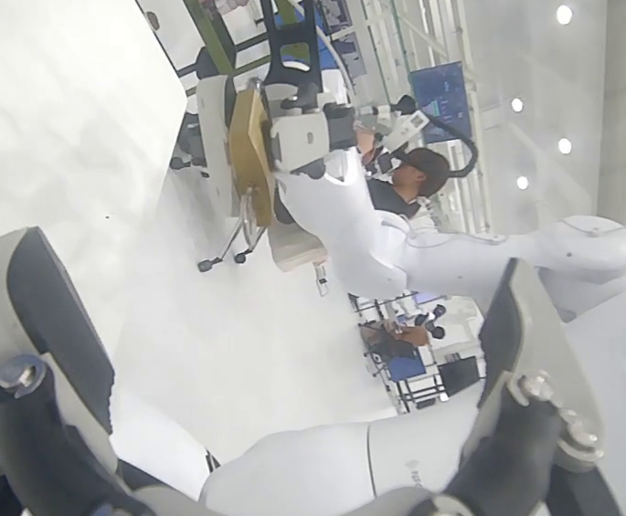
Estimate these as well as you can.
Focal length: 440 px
Between the spot at [171, 364] and the spot at [451, 46], the more distant from the lens is the spot at [451, 46].
The spot at [443, 329] has a depth from the camera of 4.91 m.
Between the spot at [557, 417] and the spot at [163, 343], the one more in the foreground is the spot at [557, 417].
From the viewpoint of this photo, the spot at [607, 346] is 0.41 m away.
From where the picture was taken, the spot at [487, 110] is about 5.39 m away.
The Euclidean distance from the spot at [171, 364] to the spot at [557, 417] measures 1.60 m.
